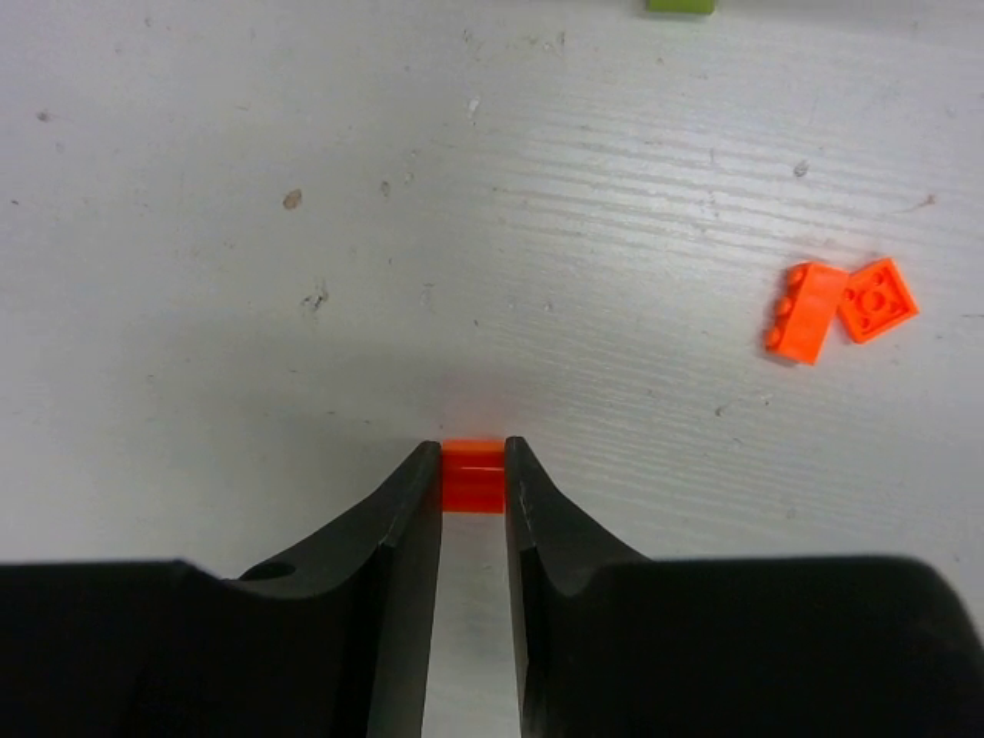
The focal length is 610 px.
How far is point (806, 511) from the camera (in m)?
0.159
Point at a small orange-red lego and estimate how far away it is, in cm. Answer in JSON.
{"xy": [472, 465], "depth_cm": 14.6}
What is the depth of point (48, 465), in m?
0.168
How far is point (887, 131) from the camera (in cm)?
14.9
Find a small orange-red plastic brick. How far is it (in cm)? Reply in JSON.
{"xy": [877, 303], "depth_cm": 15.0}
